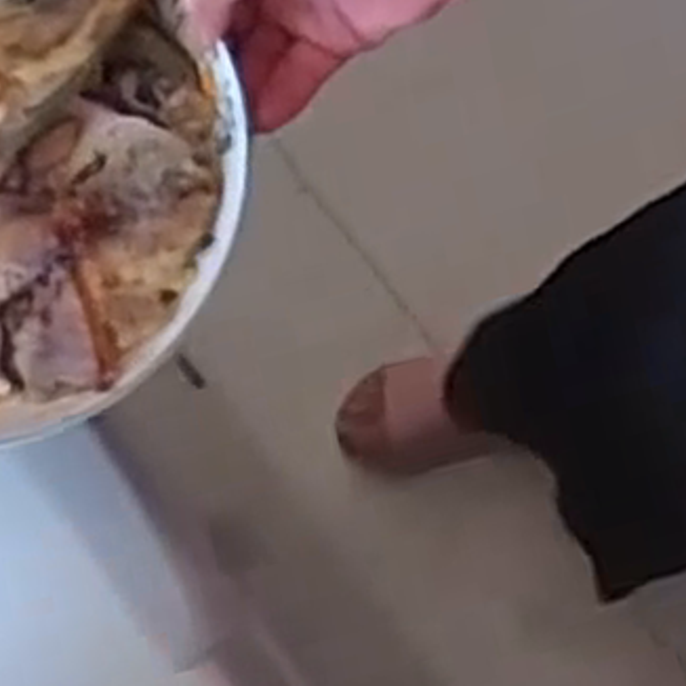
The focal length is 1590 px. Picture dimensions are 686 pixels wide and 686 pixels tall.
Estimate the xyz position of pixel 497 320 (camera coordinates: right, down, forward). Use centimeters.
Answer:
(13.2, -1.9, 137.4)

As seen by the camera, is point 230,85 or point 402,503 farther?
point 402,503

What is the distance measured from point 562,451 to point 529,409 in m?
0.045

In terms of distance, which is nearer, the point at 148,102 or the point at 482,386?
the point at 148,102

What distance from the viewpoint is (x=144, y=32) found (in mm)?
587

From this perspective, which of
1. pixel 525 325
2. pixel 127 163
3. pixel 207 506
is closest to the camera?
pixel 127 163

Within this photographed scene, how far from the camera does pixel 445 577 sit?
6.144ft

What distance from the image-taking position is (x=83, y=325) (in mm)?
553

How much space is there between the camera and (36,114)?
0.549m

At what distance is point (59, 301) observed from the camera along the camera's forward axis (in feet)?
1.828

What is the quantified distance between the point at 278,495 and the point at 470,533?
0.254m

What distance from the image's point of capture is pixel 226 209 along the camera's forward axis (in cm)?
56.8

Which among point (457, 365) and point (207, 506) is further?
point (207, 506)

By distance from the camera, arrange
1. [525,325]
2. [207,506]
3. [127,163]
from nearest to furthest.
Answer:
[127,163]
[525,325]
[207,506]

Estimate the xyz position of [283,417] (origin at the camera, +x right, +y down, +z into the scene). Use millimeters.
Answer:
(-67, 83, 1769)

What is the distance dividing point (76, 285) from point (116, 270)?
0.050 feet

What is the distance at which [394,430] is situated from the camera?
148.7 centimetres

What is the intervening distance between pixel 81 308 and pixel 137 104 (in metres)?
0.079

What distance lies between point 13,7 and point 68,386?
137 millimetres

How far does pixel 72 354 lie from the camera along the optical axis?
0.553 metres

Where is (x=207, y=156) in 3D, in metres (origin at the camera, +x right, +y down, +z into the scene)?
(-0.049, -0.067, 0.565)

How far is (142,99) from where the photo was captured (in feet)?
1.889

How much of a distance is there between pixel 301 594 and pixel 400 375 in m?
0.395
